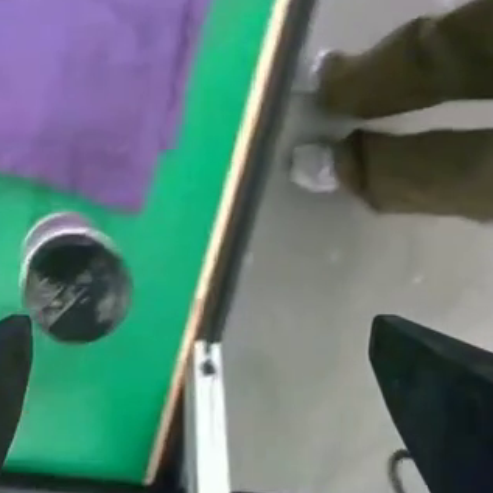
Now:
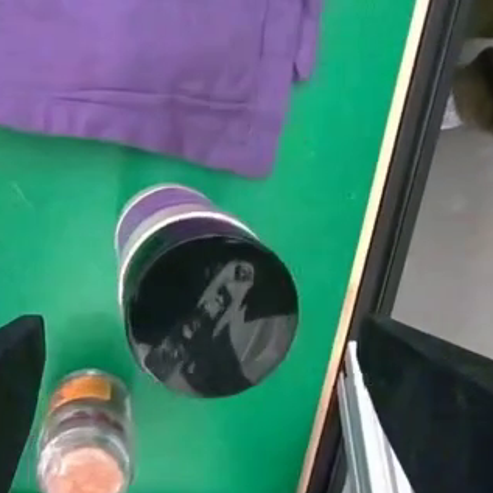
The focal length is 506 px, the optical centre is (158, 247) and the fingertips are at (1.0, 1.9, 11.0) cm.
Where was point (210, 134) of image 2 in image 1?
[100, 179]
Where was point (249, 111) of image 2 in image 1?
[129, 165]
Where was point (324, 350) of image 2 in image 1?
[172, 350]
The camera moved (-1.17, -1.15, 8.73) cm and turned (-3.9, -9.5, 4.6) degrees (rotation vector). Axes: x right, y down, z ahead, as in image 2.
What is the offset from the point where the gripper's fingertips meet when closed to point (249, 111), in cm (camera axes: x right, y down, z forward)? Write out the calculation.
In image 1: (129, 165)
Lens distortion: small
With the camera's turn undone = (129, 165) rotated by (3.9, 9.5, -4.6) degrees = (205, 128)
Shift in x = 205 - 249 = -44 px
Pixels from centre = 205 - 158 = 47 px
Depth = (focal length × move right - pixels from centre × move ahead) / shift = (506 × (-1.17) - 47 × 8.73) / (-44) = (-592.02 - 410.31) / (-44) = -1002.33 / (-44) = 22.8 cm
Right of the camera = (x - centre x) × depth / focal length = (249 - 158) × 22.8 / 506 = 4.1 cm
Down from the camera = (y - centre y) × depth / focal length = (111 - 247) × 22.8 / 506 = -6.1 cm
From the fingertips = (right, down, depth) - fingertips = (4.1, -6.1, 22.8) - (1.0, 1.9, 11.0) = (3.1, -8.0, 11.8) cm
Would the fingertips close on that exact spot? no
